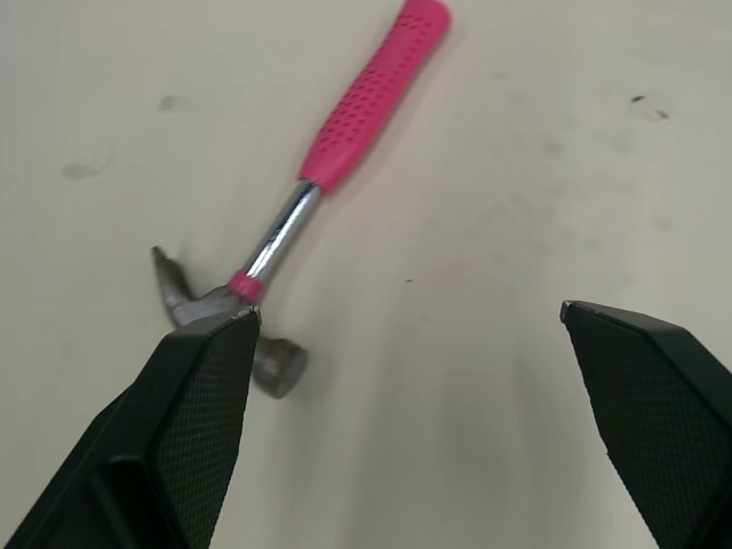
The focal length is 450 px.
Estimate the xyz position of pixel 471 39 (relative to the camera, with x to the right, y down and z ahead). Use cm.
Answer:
(4.5, -10.3, 19.2)

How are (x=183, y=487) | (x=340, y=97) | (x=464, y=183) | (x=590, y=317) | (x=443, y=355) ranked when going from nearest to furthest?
(x=183, y=487), (x=590, y=317), (x=443, y=355), (x=464, y=183), (x=340, y=97)

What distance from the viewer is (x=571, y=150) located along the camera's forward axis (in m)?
0.168

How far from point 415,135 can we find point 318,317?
0.081 meters

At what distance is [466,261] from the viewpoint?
0.515 feet

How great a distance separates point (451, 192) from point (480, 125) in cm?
3.3

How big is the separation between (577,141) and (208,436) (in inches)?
6.39

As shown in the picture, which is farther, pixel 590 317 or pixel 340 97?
pixel 340 97

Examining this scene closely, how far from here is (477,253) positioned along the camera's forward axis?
15.8 centimetres

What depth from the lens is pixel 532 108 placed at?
0.579 feet

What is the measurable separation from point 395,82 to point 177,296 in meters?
0.119

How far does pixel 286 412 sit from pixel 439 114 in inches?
4.98

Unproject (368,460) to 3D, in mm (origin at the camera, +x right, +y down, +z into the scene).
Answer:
(0, 54, 136)

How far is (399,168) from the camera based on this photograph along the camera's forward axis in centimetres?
17.3

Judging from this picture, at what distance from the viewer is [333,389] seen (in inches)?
5.76

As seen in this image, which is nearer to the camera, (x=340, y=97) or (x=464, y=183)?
(x=464, y=183)

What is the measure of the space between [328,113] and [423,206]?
0.062 m

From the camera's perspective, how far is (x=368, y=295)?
15.7 centimetres

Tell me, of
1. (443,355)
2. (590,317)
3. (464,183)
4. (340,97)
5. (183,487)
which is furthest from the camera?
(340,97)

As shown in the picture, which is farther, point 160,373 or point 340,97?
point 340,97

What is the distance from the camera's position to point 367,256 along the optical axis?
162 millimetres

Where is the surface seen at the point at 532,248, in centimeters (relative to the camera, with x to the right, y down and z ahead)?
(5.7, -1.1, 15.5)

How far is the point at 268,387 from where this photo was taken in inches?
5.82
